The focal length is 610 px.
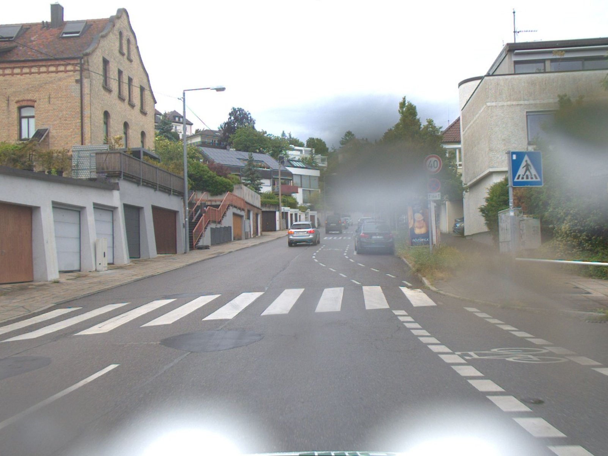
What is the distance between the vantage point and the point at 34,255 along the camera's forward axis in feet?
63.2

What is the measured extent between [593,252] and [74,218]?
17.1m

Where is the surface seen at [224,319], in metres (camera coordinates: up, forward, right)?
(-1.57, 11.12, -1.43)

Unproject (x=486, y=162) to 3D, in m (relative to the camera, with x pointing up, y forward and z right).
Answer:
(2.92, 28.72, 8.61)

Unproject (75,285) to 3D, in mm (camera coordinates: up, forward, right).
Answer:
(-1640, 18528, -6843)

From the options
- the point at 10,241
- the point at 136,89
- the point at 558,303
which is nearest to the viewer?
the point at 558,303

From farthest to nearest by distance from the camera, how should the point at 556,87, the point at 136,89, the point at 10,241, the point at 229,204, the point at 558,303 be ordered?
the point at 229,204
the point at 136,89
the point at 556,87
the point at 10,241
the point at 558,303

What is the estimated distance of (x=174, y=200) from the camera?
108ft

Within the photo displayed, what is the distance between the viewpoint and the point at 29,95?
34.8 m

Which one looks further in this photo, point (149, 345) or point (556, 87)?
point (556, 87)

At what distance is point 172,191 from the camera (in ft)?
107

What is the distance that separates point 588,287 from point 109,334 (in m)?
10.8

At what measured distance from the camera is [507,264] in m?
20.4

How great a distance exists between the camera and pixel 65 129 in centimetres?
3447

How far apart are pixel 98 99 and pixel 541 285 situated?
28.3m

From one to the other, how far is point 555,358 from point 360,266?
50.2ft

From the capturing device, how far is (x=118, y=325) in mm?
11357

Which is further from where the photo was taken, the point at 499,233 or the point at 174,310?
the point at 499,233

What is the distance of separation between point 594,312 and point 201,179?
43.0 meters

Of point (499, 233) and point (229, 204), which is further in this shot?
point (229, 204)

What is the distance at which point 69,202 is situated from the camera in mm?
21229

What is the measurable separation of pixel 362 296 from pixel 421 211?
12827 mm

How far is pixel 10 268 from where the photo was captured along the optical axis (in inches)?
699
